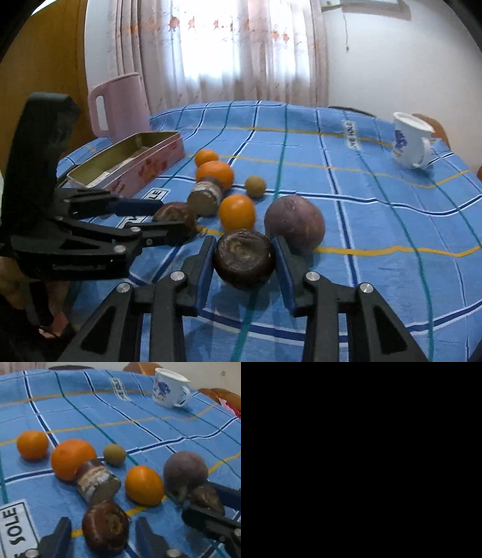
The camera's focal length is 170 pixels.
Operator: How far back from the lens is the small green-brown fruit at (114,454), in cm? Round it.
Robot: Approximately 19 cm
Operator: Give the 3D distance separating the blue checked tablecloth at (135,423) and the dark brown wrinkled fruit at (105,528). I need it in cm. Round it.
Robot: Approximately 23 cm
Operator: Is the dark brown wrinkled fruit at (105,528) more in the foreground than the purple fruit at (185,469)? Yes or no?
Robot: Yes
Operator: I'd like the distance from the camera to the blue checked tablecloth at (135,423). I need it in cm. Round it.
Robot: Approximately 30 cm
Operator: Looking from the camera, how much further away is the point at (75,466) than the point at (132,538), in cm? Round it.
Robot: Approximately 2 cm
